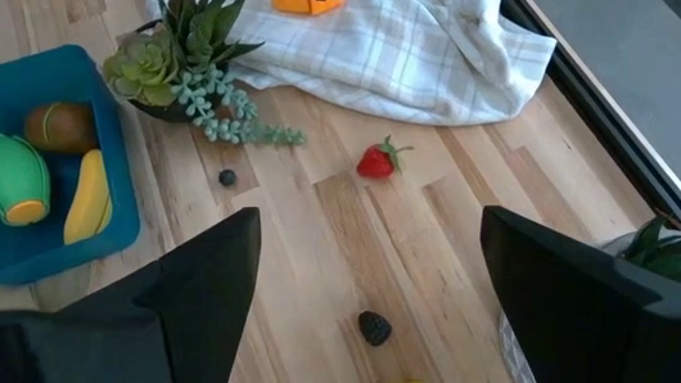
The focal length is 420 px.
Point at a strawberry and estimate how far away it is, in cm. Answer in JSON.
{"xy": [377, 161], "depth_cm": 37.5}
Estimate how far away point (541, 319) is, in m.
0.080
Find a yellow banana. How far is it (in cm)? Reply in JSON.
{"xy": [89, 195], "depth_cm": 35.1}
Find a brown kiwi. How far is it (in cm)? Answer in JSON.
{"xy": [61, 127], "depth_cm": 36.0}
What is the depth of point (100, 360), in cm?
4.6
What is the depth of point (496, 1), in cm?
42.0
